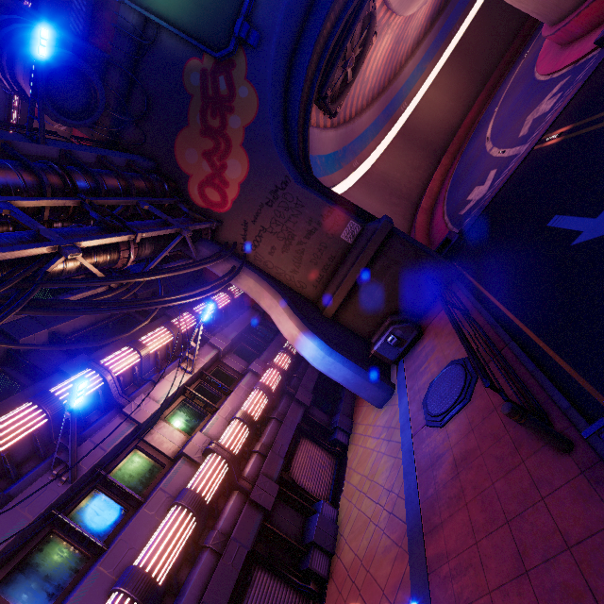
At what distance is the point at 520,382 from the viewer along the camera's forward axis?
6.12 metres

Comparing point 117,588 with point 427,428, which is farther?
point 427,428

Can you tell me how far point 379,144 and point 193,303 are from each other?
1219 inches

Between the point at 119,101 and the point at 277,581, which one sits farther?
the point at 119,101

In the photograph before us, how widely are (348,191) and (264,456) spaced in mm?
21302

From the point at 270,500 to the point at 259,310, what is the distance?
35.6 feet

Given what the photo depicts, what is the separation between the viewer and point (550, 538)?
13.5 feet

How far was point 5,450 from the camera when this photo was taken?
23.0 ft

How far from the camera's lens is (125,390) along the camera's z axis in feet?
34.5

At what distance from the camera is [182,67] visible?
13695 millimetres

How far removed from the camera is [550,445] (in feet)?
16.0

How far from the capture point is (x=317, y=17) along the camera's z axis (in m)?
14.0

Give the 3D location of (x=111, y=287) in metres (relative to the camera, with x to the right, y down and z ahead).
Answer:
(-6.49, -0.50, 10.31)

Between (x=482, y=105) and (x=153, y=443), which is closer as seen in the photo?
(x=153, y=443)

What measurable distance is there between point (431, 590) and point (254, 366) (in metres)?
9.94

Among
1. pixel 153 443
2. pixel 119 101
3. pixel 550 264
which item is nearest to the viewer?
pixel 550 264

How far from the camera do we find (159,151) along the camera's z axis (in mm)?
15219

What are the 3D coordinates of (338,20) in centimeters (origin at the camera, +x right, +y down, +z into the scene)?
(187, -1447, 1551)

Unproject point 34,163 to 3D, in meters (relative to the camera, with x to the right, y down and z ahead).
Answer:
(-8.45, -4.37, 9.54)

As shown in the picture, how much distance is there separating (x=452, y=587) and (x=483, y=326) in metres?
6.17

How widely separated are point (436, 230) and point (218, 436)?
20.1 m

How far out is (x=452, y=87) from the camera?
4081cm

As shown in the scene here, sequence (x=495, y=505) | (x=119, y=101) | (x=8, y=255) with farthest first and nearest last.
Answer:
(x=119, y=101)
(x=8, y=255)
(x=495, y=505)
